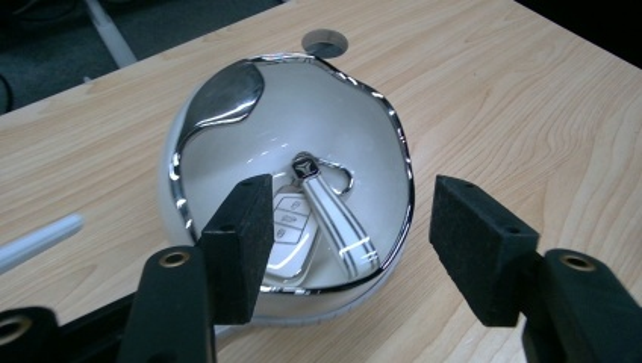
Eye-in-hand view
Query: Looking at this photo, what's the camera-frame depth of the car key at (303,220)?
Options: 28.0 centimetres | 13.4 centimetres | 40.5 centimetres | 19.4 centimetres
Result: 19.4 centimetres
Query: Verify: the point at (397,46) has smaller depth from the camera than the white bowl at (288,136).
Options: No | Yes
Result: No
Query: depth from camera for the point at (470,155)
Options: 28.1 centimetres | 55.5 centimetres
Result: 28.1 centimetres
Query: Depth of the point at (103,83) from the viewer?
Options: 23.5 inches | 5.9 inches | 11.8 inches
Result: 11.8 inches
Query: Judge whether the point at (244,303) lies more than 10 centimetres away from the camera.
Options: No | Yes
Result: No
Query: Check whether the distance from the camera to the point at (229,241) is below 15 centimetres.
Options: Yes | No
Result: Yes
